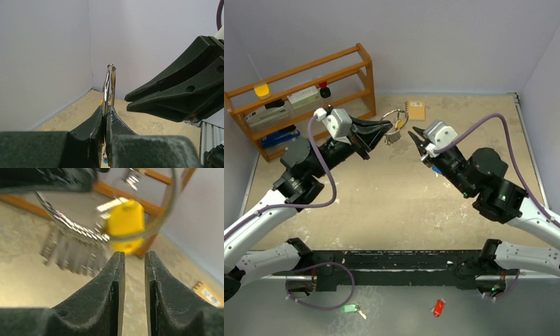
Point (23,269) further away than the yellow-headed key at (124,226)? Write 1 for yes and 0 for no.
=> 1
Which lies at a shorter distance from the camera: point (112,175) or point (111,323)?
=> That's point (111,323).
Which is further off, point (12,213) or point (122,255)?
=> Point (12,213), by depth.
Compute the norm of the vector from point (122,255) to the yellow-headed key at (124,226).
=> roughly 0.034 m
